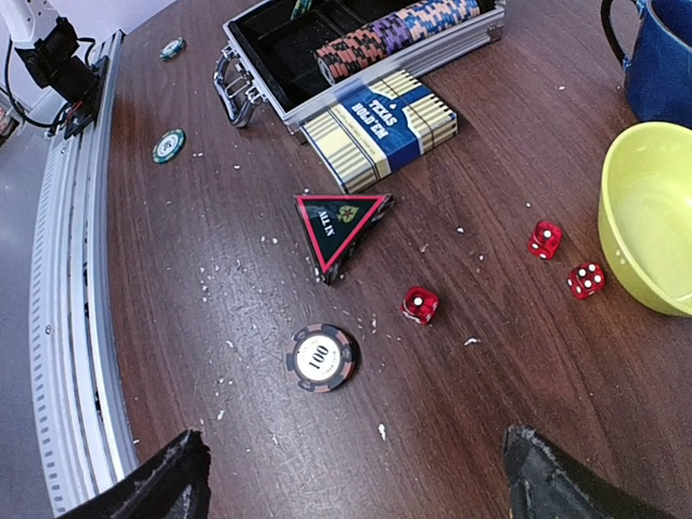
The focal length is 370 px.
Comparing pixel x=289, y=93 and pixel x=519, y=126, the smaller distance from the camera belongs to pixel x=519, y=126.
Between pixel x=492, y=481 and pixel x=91, y=387, the one lying at greater depth is pixel x=91, y=387.
The depth of pixel x=451, y=212 is 220 mm.
A string stretched from pixel x=492, y=481 to pixel x=519, y=126 would measure 226 mm.
Pixel x=478, y=13 and pixel x=140, y=111 are 384 mm apart.
Looking through the camera, pixel x=478, y=13 is about 243 mm away.
The range from the camera to pixel x=140, y=111 is 376 mm.
